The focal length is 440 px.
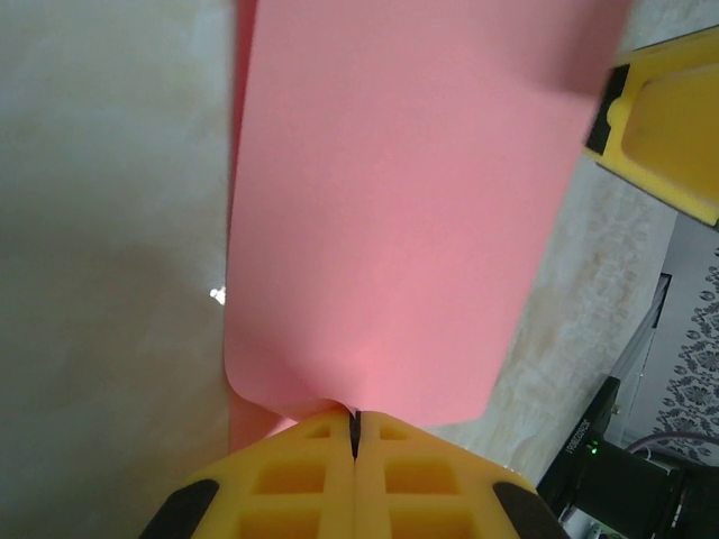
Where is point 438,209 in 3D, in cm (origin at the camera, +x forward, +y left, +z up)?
(11.1, -2.2, 1.6)

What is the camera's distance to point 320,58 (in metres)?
0.076

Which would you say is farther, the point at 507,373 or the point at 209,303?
the point at 507,373

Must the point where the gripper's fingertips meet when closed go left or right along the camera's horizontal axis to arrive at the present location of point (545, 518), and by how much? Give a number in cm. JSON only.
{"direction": "right", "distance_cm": 2.4}

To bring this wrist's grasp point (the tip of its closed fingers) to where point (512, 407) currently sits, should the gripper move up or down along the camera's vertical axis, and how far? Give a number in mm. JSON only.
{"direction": "down", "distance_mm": 33}

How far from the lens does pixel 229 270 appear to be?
0.253 ft

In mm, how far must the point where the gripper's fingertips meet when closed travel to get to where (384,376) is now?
27

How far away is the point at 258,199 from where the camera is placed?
7.7cm

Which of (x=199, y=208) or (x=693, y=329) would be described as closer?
(x=199, y=208)

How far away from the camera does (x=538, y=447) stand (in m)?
0.291

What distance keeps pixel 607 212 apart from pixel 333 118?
0.225 metres

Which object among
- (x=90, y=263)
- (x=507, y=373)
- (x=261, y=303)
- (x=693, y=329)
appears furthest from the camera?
(x=693, y=329)

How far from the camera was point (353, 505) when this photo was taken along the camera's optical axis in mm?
58

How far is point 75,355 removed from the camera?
2.47 inches

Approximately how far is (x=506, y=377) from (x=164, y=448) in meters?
0.163

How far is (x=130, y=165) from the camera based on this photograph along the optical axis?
2.39 inches

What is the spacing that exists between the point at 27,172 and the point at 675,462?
809 millimetres

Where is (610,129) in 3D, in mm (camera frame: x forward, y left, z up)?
(122, -72, 40)

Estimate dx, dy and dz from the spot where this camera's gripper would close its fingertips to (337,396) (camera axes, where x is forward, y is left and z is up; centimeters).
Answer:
(1.4, 0.4, 0.4)

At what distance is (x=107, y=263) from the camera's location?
0.062 m

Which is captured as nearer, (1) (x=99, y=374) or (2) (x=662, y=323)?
(1) (x=99, y=374)

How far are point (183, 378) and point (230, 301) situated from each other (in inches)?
0.62

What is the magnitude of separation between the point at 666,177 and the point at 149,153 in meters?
0.094

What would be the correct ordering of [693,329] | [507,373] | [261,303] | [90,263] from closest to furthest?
[90,263]
[261,303]
[507,373]
[693,329]

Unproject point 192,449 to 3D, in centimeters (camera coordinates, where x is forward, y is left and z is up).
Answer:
(8.3, 3.0, -3.3)

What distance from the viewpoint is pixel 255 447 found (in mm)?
74

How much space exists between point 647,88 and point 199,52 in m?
0.083
